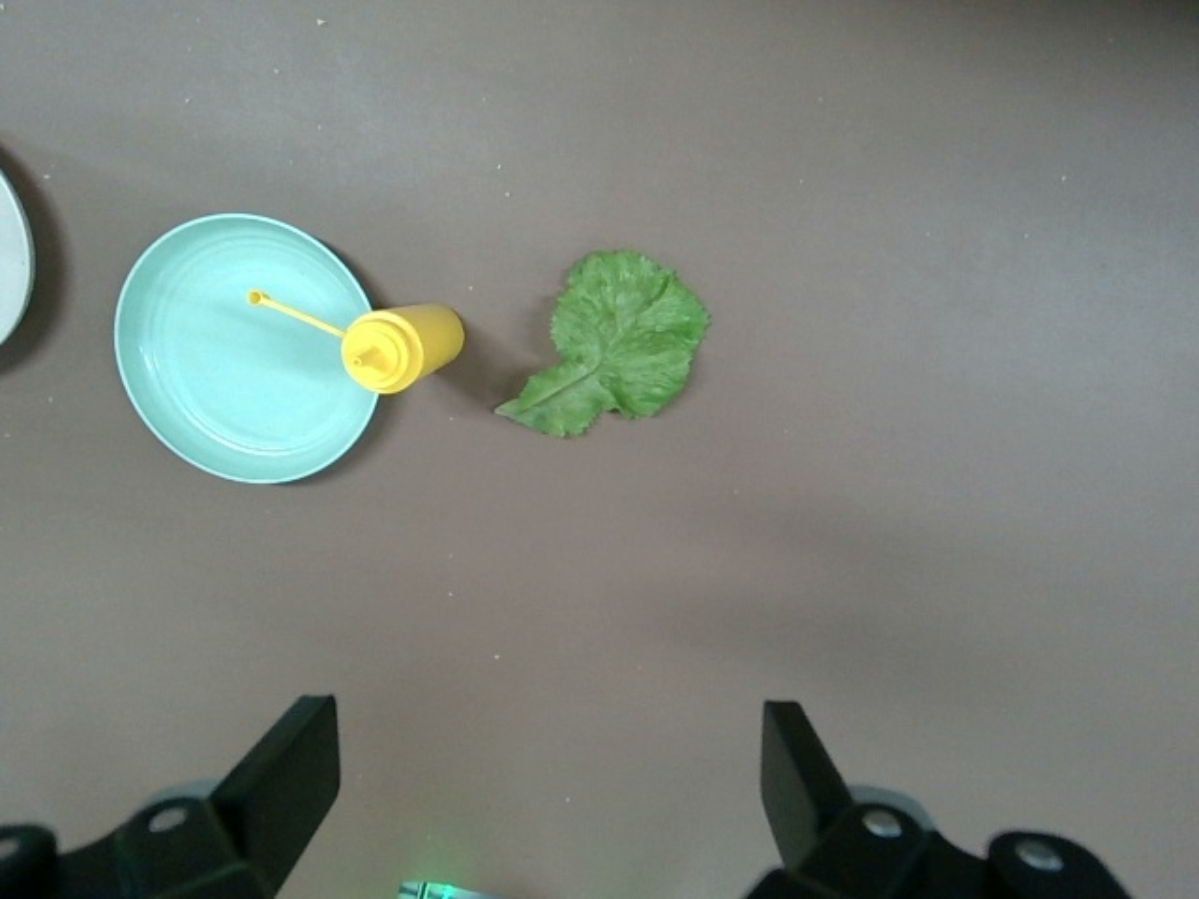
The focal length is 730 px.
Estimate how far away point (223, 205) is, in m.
0.532
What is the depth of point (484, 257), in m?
0.539
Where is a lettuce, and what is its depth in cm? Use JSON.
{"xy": [615, 345], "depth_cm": 54.4}
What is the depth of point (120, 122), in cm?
52.0
